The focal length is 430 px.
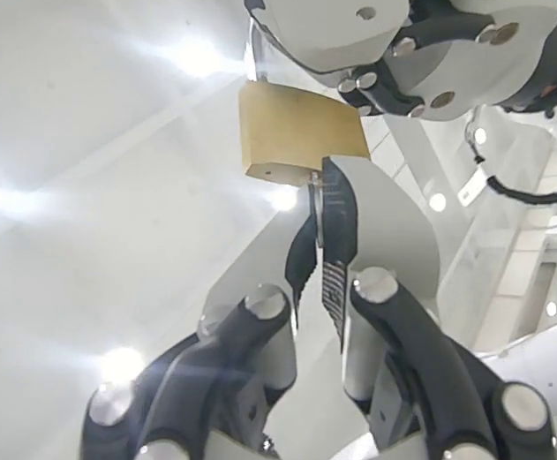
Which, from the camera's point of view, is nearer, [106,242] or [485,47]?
[485,47]

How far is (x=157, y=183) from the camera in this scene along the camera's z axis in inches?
142.90

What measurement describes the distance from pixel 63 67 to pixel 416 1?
3.644 metres

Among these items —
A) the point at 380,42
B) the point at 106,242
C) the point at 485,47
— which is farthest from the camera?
the point at 106,242

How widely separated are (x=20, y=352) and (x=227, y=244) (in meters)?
1.806

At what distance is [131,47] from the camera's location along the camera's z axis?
133.04 inches

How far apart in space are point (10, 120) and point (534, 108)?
3.593 metres

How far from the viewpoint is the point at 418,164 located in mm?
4511

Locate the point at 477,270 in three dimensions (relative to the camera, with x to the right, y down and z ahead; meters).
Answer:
(2.316, 0.448, 4.898)

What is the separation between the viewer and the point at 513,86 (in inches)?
7.20

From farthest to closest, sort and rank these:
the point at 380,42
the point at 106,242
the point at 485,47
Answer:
the point at 106,242 > the point at 485,47 > the point at 380,42

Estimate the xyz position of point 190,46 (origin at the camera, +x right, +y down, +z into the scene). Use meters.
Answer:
(-0.803, -1.661, 3.624)

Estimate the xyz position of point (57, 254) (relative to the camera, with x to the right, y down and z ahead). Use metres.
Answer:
(-1.710, 0.172, 3.304)

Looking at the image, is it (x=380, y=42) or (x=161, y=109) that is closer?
(x=380, y=42)

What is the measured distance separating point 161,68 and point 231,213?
142.2 cm

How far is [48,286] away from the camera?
3297mm

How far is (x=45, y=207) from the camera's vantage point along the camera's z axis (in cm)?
322.5

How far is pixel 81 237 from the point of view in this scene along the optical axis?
3378 mm

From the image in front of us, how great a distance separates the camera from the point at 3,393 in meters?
3.204

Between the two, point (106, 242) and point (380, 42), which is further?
point (106, 242)

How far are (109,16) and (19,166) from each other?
139.4 cm

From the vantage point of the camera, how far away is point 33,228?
10.497ft

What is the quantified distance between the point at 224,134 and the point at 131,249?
4.275 feet
